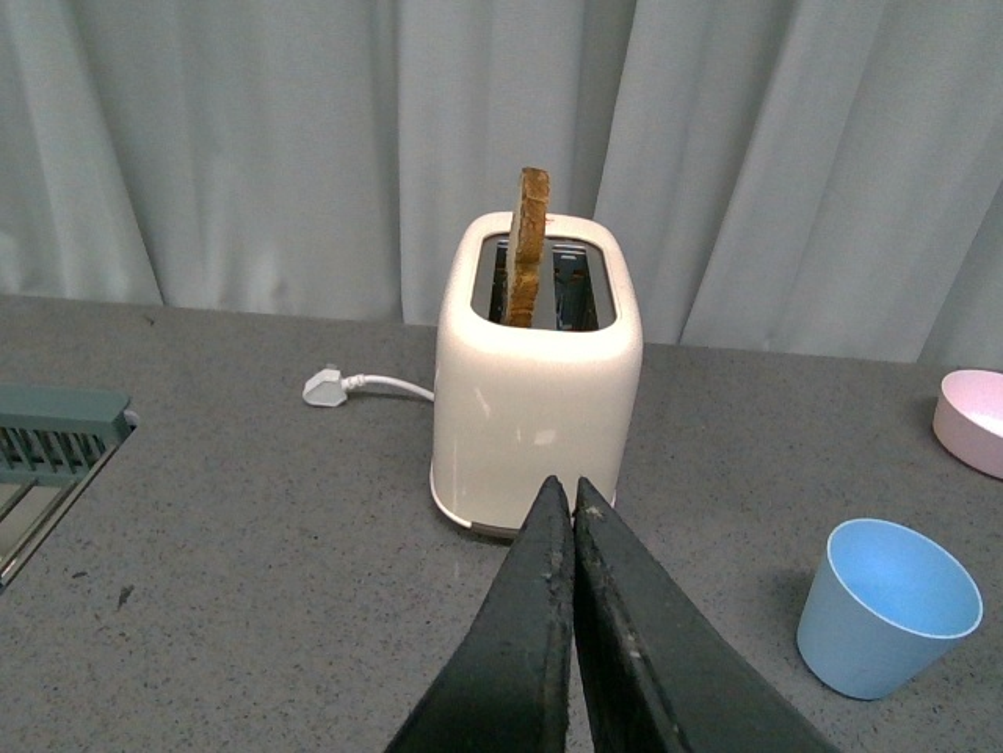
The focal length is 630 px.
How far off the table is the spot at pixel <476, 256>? 166 millimeters
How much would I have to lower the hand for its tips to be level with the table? 275 millimeters
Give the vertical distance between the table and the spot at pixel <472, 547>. 0 millimeters
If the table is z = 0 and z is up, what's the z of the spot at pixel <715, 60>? 282 millimeters
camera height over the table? 347 millimeters
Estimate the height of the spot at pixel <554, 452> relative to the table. 92 millimeters
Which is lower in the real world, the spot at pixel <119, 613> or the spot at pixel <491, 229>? the spot at pixel <119, 613>
